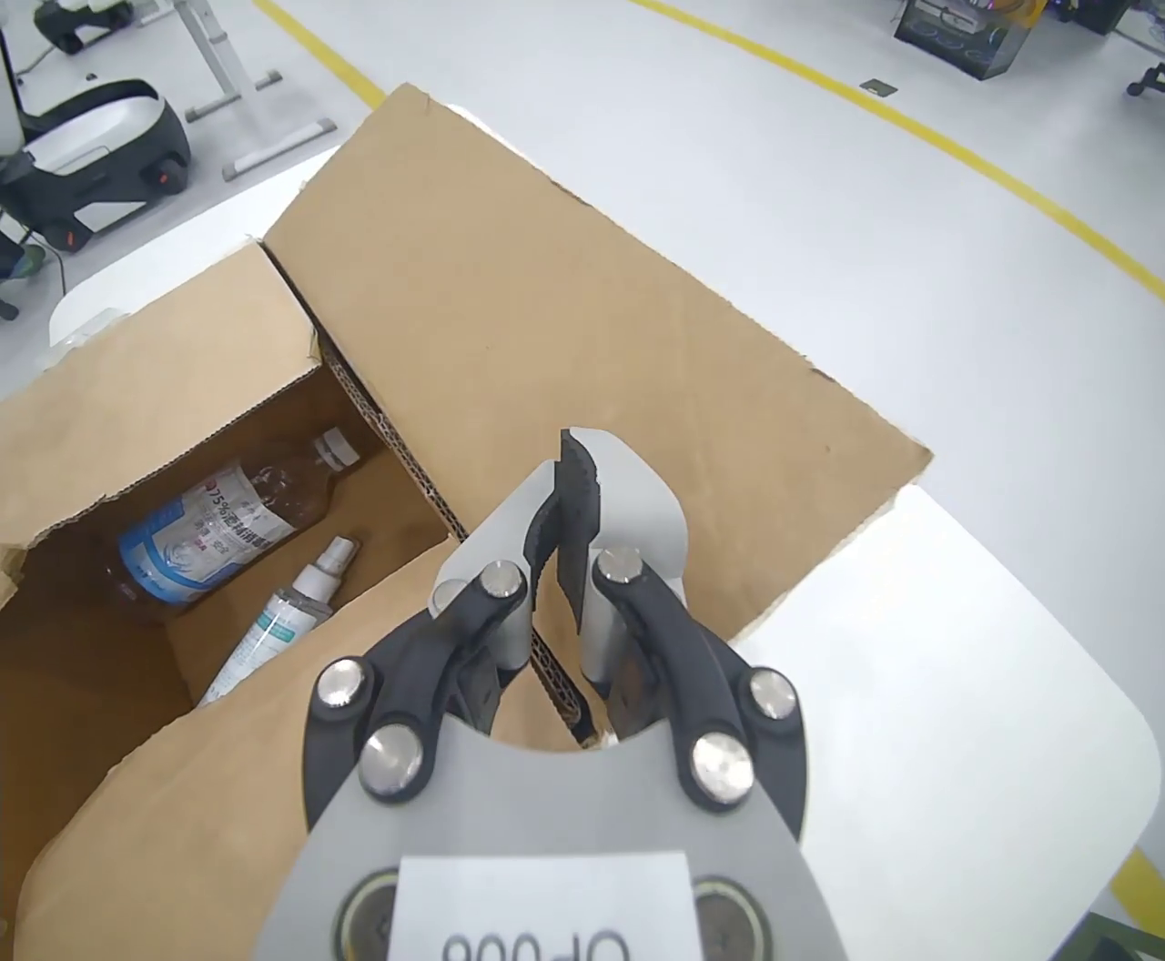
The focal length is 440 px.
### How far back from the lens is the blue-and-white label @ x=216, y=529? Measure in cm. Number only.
28.0

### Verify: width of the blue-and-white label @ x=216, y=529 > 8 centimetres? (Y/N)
N

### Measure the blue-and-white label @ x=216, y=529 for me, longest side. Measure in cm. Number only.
9.0

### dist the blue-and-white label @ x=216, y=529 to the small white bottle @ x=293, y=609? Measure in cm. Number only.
7.5

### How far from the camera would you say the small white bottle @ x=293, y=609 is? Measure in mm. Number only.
276

